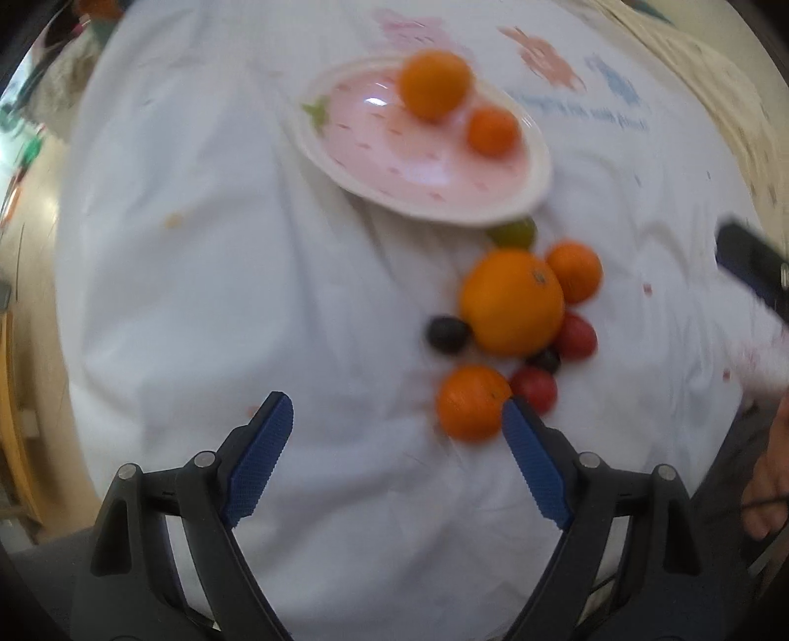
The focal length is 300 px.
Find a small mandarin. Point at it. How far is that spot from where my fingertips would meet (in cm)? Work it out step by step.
Where the fingertips would meet: pixel (396, 395), depth: about 13.1 cm
Small mandarin: pixel (471, 402), depth: about 14.5 cm
Ahead = object depth - fingertip depth = 14.5 - 13.1 = 1.4 cm
Right of the fingertips: about 3.8 cm
Down from the fingertips: about 0.8 cm
Straight-line distance = sqrt(ahead^2 + right^2 + down^2) = sqrt(1.4^2 + 3.8^2 + 0.8^2) = 4.1 cm
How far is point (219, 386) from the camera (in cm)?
13.3
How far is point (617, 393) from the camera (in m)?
0.173
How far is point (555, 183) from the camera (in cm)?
21.3
